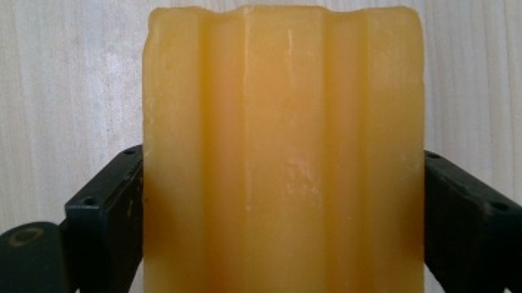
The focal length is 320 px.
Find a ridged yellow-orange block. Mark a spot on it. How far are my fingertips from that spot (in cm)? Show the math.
Where the fingertips would meet: at (268, 156), depth ≈ 11.2 cm
Ridged yellow-orange block: at (283, 160), depth ≈ 7.3 cm
Forward = object depth - fingertip depth = 7.3 - 11.2 = -3.9 cm
Right of the fingertips ≈ 0.0 cm
Down from the fingertips ≈ -0.1 cm
Straight-line distance = sqrt(forward^2 + right^2 + down^2) = sqrt((-3.9)^2 + 0.0^2 + (-0.1)^2) = 3.9 cm
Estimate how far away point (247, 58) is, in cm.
7.3
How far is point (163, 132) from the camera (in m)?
0.076
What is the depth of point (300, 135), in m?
0.073
